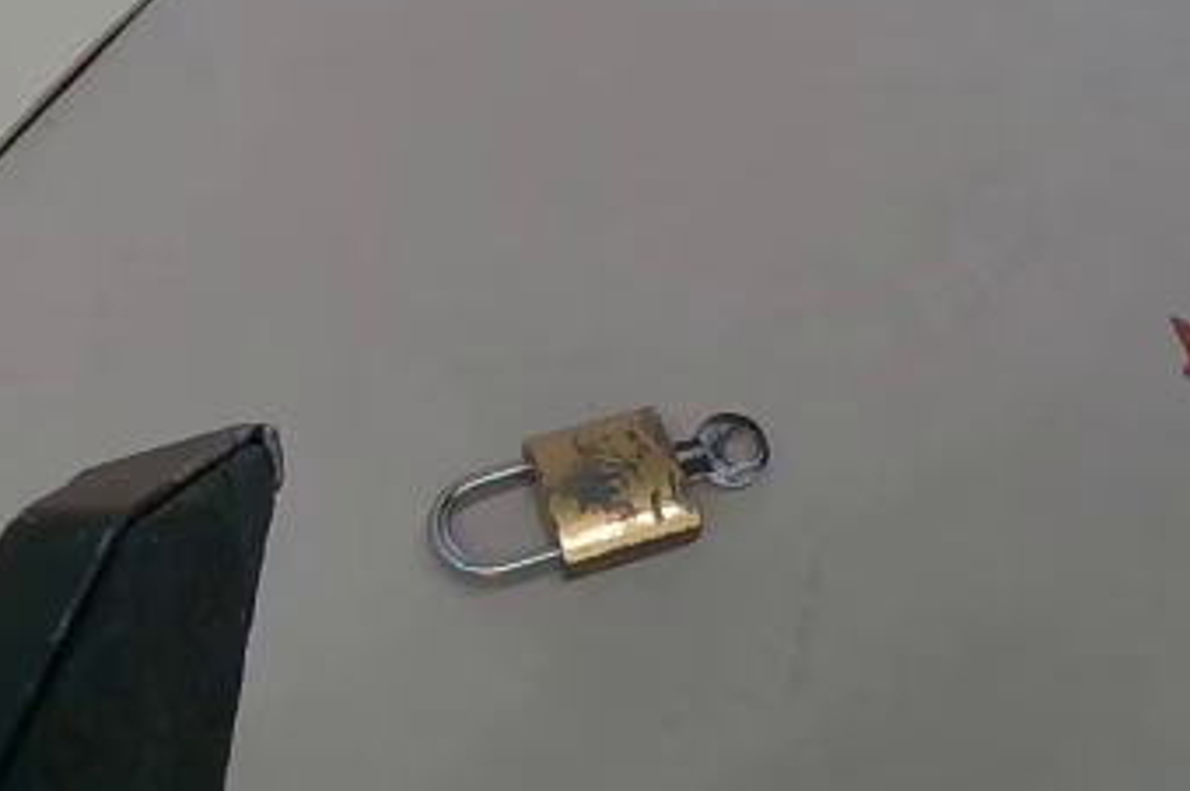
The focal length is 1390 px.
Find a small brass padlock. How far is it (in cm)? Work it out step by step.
Position in the image: (614, 474)
Edges: (432, 542), (769, 446)
Apparent span = √((769 − 432)² + (542 − 446)²) = 350 px
Real span ≈ 5.7 cm
Depth = focal length × real span / apparent span = 1390 × 5.7 / 350 = 22.6 cm
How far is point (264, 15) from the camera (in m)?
0.279
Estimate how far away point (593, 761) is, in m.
0.201
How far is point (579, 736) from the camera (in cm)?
20.3
